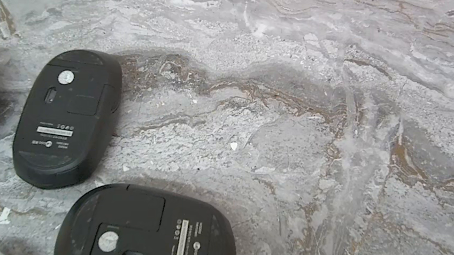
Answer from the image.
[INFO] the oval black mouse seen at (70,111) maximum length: 9 centimetres
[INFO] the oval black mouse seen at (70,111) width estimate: 6 centimetres
